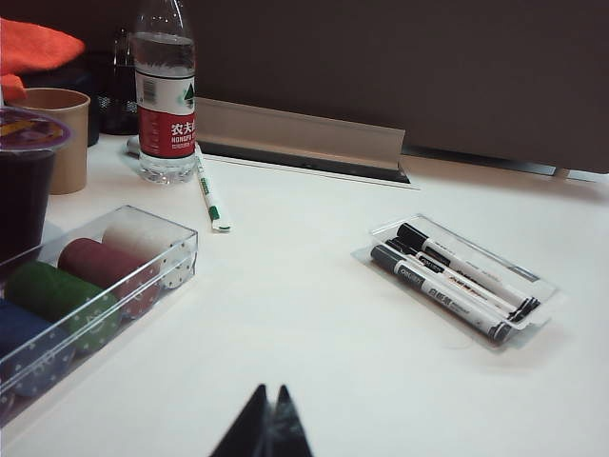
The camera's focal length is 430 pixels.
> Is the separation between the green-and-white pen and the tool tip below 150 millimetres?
No.
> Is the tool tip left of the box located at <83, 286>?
No.
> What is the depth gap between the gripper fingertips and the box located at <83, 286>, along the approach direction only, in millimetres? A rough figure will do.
163 millimetres.
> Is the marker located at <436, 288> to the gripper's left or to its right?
Right.
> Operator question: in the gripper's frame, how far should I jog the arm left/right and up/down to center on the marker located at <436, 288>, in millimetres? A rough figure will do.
Right by 117 millimetres / down by 152 millimetres.
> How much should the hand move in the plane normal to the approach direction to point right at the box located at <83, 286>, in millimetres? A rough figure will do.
Left by 142 millimetres / down by 90 millimetres.
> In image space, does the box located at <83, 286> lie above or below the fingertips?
Above.
